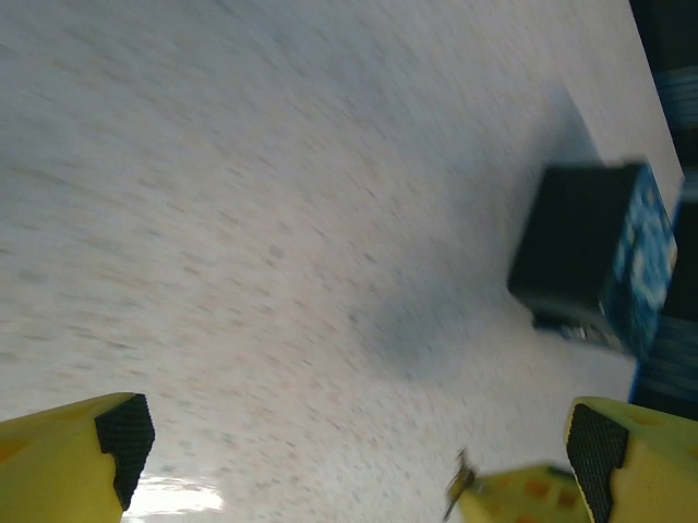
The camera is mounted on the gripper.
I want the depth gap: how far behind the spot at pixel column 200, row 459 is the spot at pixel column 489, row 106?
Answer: ~0.114 metres.
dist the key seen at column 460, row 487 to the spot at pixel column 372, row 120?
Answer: ~0.187 metres.
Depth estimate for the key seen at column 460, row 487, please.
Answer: ~0.188 metres.
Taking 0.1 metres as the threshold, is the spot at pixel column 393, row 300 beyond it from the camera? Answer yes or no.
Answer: Yes.
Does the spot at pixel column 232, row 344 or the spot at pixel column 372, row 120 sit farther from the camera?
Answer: The spot at pixel column 372, row 120.
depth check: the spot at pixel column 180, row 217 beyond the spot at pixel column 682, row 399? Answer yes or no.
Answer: No.
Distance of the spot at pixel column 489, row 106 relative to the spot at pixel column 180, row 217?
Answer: ~0.235 metres.
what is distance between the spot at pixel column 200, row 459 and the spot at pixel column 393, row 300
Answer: ~0.136 metres.
